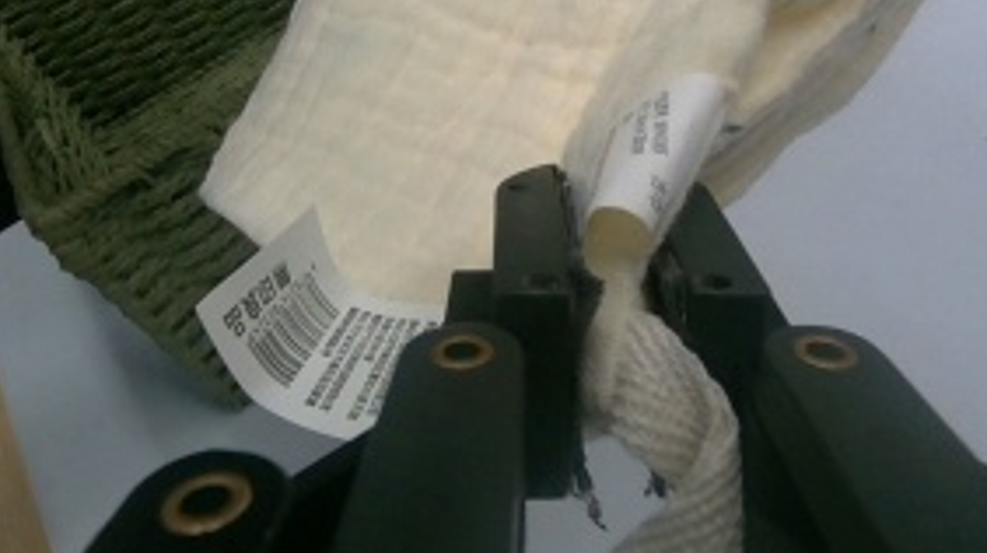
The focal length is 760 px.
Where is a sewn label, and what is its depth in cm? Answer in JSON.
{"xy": [663, 134], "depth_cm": 9.5}
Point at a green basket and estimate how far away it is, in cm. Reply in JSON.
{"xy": [120, 19], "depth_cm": 44.1}
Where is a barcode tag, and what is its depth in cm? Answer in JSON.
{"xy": [306, 334], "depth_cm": 13.8}
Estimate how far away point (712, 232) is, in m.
0.09
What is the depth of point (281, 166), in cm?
17.8
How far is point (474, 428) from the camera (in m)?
0.06
